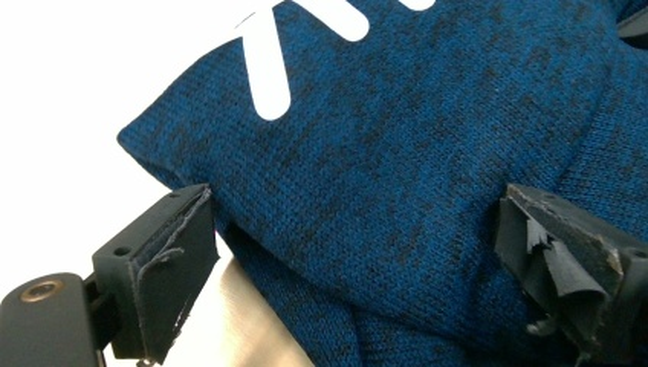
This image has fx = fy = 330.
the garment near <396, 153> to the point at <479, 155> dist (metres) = 0.02
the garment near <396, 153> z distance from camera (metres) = 0.10
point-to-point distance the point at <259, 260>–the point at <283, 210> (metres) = 0.02
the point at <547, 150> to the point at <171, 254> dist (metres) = 0.10
